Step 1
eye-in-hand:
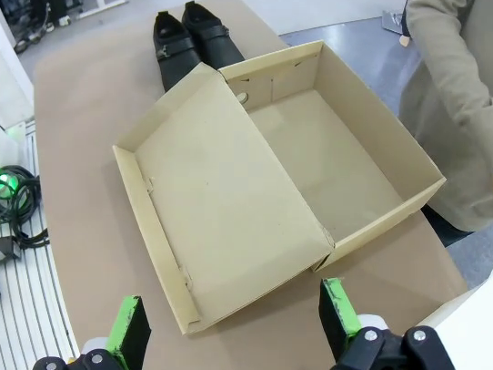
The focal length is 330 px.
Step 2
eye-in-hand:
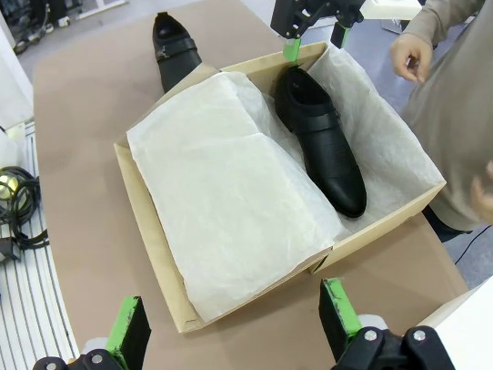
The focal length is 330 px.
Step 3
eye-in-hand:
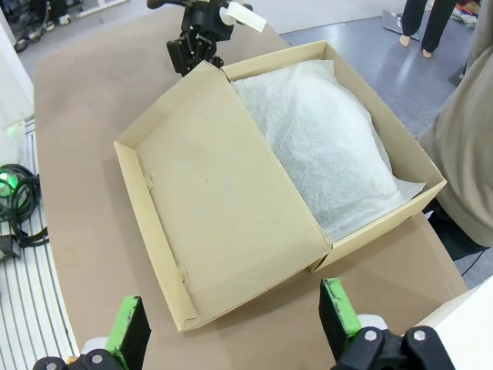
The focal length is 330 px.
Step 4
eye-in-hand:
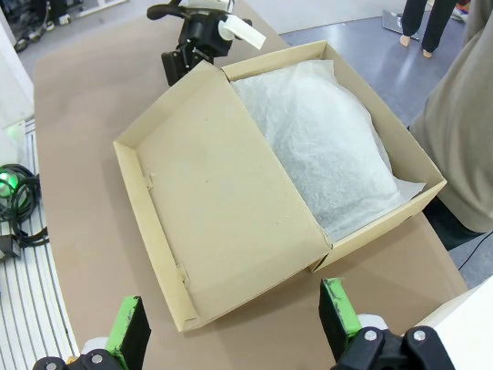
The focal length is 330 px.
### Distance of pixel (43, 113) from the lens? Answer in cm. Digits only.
66.0

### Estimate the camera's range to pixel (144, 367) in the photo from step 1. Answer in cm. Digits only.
40.3

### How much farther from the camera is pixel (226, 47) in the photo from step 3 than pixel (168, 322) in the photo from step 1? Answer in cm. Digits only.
25.3

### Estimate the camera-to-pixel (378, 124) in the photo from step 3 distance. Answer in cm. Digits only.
46.8

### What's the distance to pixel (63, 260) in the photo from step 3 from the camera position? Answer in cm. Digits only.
48.4

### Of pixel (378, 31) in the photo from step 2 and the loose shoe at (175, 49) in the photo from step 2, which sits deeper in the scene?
pixel (378, 31) in the photo from step 2

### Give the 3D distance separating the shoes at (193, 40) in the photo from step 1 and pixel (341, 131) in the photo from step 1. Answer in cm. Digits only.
38.3

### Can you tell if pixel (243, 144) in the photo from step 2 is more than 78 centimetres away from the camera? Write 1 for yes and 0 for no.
0

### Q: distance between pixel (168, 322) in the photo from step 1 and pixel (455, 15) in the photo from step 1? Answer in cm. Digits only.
59.8

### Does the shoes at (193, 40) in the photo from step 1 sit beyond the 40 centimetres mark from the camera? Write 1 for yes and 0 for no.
1

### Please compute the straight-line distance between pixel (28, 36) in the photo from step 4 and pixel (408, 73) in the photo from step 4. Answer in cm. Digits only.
272.2

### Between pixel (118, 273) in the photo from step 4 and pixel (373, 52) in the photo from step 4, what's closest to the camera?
pixel (118, 273) in the photo from step 4

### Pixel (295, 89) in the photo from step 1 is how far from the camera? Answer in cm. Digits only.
58.5

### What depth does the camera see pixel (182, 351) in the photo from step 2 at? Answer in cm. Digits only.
41.0

